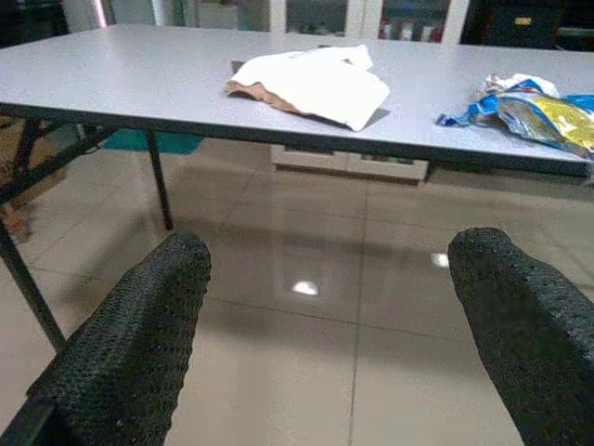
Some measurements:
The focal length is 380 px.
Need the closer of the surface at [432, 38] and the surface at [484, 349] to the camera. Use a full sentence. Checking the surface at [432, 38] against the surface at [484, 349], the one with less depth is the surface at [484, 349].
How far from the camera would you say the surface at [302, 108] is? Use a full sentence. In camera coordinates, the surface at [302, 108] has a depth of 48.8 centimetres.
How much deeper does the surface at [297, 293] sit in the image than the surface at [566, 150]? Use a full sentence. Relative to the camera, the surface at [297, 293] is deeper than the surface at [566, 150] by 70.1 centimetres.
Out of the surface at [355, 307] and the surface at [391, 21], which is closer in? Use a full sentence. Of the surface at [355, 307] and the surface at [391, 21], the camera is closer to the surface at [355, 307].
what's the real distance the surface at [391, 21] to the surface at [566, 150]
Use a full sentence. In the real scene, the surface at [391, 21] and the surface at [566, 150] are separated by 114.7 centimetres, point to point.
